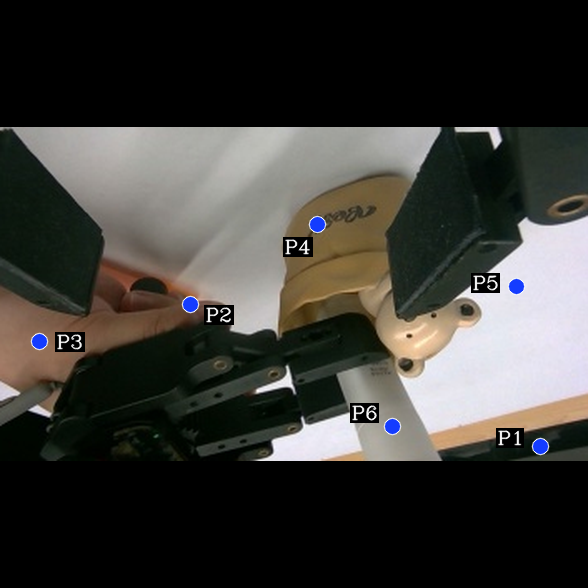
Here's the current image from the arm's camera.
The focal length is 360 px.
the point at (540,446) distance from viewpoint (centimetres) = 185.1
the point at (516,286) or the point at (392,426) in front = point at (392,426)
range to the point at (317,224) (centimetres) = 17.9
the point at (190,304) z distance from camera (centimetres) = 16.0
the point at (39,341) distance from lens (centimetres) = 14.7
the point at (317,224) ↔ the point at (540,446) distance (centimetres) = 218.6
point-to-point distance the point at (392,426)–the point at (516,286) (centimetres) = 17.0
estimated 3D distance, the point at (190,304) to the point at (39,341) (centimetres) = 6.5
